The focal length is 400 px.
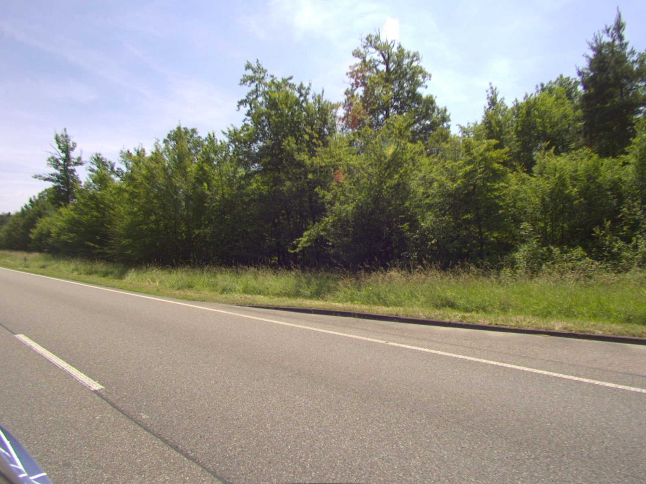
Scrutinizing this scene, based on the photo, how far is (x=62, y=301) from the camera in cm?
1197

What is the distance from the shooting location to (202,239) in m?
24.9

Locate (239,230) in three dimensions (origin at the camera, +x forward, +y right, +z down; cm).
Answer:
(2590, -535, -74)

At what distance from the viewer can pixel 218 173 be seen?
28977 millimetres

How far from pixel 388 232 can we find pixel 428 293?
5947 mm

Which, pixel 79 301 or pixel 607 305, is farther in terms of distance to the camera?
pixel 79 301

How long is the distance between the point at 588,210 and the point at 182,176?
21.9 meters

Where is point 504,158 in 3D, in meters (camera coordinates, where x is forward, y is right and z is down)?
(16.15, 7.29, -3.26)

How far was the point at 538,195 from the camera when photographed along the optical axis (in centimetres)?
1583

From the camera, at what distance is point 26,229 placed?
6741 centimetres

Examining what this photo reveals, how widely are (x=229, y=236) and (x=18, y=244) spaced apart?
7229 cm

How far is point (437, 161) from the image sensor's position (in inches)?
742

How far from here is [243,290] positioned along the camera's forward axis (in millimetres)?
15051

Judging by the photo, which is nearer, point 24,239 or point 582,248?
point 582,248

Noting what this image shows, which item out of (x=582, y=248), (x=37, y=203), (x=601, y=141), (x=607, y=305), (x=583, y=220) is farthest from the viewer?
(x=37, y=203)

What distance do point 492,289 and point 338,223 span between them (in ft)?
24.3

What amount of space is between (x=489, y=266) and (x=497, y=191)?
3.91m

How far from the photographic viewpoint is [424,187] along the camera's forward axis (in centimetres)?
1749

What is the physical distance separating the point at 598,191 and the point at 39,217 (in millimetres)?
78467

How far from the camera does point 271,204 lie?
2181 centimetres

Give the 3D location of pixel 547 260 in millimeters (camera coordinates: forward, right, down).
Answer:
(13857, 7739, 612)

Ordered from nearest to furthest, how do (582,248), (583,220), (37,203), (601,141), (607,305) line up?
(607,305) → (582,248) → (583,220) → (601,141) → (37,203)
